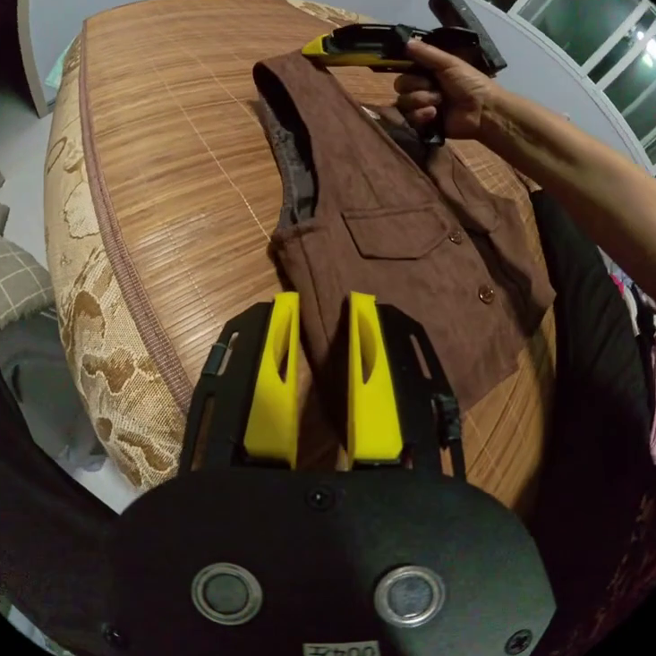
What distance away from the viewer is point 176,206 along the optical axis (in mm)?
167

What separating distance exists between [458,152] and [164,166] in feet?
1.660

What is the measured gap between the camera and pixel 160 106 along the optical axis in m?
0.177

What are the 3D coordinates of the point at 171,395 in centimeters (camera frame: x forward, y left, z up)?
(14.2, 10.0, -4.5)

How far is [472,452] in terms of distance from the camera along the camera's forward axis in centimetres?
22.2

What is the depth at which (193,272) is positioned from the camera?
16.3 centimetres

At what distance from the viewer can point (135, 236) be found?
14.9 centimetres

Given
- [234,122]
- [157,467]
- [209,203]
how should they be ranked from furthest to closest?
1. [234,122]
2. [209,203]
3. [157,467]

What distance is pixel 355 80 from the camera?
1.095 feet

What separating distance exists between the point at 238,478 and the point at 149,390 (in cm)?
12.9

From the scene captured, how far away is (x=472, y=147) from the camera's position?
42.6 cm

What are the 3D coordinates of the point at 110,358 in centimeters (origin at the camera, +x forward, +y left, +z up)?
(13.5, 14.9, -2.5)

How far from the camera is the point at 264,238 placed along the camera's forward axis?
19.1 centimetres

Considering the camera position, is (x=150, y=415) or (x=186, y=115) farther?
(x=186, y=115)

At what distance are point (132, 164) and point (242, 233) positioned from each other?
0.136 meters

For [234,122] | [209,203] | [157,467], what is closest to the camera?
[157,467]

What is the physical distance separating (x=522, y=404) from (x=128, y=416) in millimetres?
420

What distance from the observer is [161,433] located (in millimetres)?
137

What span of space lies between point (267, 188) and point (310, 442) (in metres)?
0.214

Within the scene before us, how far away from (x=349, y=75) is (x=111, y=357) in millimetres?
586

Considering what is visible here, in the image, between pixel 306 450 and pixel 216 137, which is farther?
pixel 216 137

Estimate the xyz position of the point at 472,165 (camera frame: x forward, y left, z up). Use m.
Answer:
(0.393, -0.300, 0.321)

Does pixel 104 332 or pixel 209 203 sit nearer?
pixel 104 332
